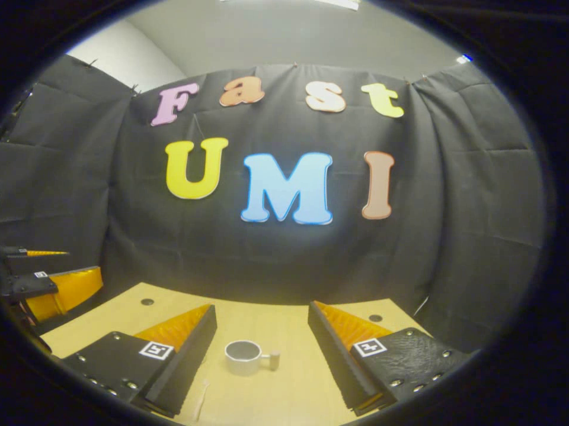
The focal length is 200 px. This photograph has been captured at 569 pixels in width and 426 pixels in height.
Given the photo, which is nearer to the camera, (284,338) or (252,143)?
(284,338)

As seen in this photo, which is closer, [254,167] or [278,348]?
[278,348]

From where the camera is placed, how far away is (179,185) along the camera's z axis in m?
0.781

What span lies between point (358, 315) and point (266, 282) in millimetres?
393

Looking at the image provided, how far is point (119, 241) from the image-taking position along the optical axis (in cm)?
82.7

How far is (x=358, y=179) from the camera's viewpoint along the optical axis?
72.9cm

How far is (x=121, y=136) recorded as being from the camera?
32.66 inches

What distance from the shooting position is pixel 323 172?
730mm

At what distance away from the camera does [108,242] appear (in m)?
0.828

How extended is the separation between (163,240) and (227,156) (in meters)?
0.526

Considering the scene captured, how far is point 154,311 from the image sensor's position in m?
0.452

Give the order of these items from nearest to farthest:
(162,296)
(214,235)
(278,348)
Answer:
(278,348)
(162,296)
(214,235)

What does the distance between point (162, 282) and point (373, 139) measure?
123.8 cm

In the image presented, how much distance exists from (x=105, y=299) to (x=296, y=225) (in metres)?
1.179

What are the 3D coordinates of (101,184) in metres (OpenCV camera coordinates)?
(-1.153, -0.259, 0.829)

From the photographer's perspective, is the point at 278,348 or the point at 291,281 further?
the point at 291,281

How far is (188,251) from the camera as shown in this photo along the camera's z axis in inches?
29.99

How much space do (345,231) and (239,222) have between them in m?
0.411

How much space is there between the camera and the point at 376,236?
0.728m

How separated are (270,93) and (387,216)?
797 millimetres

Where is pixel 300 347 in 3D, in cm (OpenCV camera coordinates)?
(5.9, 40.4, 40.7)

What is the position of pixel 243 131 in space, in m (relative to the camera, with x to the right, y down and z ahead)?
(-0.163, -0.404, 0.766)

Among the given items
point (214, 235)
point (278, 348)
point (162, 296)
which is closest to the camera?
point (278, 348)
